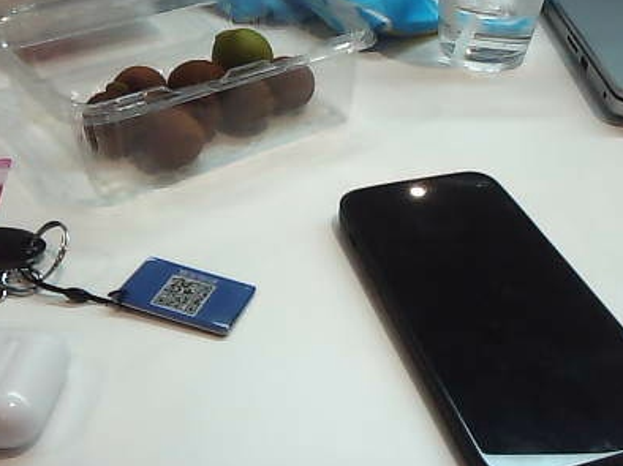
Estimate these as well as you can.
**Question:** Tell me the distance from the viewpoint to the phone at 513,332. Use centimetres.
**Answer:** 26.9

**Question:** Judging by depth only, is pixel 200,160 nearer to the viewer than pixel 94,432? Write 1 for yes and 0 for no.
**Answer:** 0

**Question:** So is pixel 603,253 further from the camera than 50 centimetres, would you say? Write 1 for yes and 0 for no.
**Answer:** 0

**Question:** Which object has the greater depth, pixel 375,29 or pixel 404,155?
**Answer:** pixel 375,29

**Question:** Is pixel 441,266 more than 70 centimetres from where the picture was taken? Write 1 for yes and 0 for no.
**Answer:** 0

